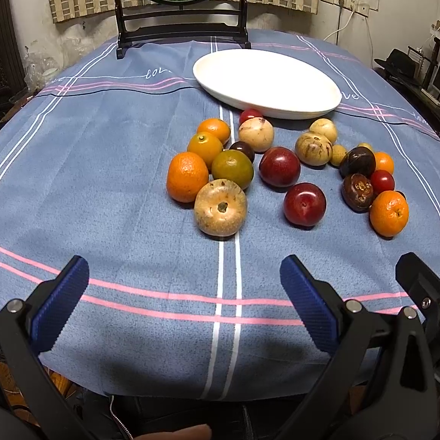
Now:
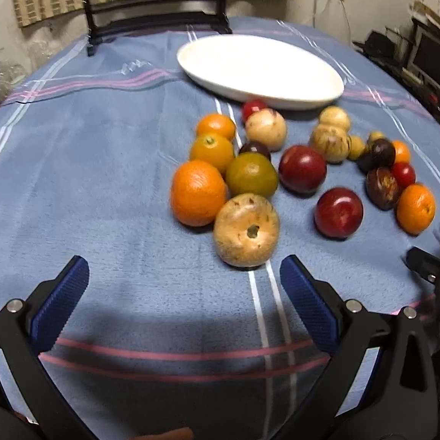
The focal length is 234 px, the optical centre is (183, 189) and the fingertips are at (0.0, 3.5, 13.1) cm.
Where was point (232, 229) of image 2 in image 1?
[206, 203]
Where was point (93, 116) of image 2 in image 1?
[116, 113]
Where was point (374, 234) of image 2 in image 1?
[342, 230]
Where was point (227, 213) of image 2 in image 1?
[203, 191]
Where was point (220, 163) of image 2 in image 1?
[209, 156]
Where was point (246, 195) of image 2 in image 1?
[221, 179]
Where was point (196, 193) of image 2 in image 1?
[182, 175]
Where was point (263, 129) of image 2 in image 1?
[251, 133]
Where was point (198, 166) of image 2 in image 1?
[187, 155]
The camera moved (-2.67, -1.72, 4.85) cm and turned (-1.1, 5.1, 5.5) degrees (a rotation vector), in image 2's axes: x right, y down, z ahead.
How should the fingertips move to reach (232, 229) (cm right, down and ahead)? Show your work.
In image 1: (206, 203)
Lens distortion: small
With the camera's turn undone = (206, 203) rotated by (1.1, -5.1, -5.5) degrees = (186, 197)
Disparity in x = 186 - 232 = -46 px
Pixels from centre = 186 - 183 = 3 px
Depth = (focal length * move right - pixels from centre * move ahead) / disparity = (234 * (-2.67) - 3 * 4.85) / (-46) = (-624.78 - 14.55) / (-46) = -639.33 / (-46) = 13.9 cm
Right of the camera = (x - centre x) * depth / focal length = (232 - 183) * 13.9 / 234 = 2.9 cm
Down from the camera = (y - centre y) * depth / focal length = (229 - 189) * 13.9 / 234 = 2.4 cm
Offset = (right, down, depth) - fingertips = (2.9, 2.4, 13.9) - (0.0, 3.5, 13.1) = (2.9, -1.1, 0.8) cm
Between the fingers? maybe
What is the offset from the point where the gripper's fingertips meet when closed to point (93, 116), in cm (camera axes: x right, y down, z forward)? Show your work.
In image 1: (116, 113)
Lens distortion: too large to triangulate
Depth by eye ~ 26.7 cm
Right of the camera ~ -11.3 cm
Down from the camera ~ -9.1 cm
Offset = (right, down, depth) - fingertips = (-11.3, -9.1, 26.7) - (0.0, 3.5, 13.1) = (-11.3, -12.6, 13.6) cm
Between the fingers? no
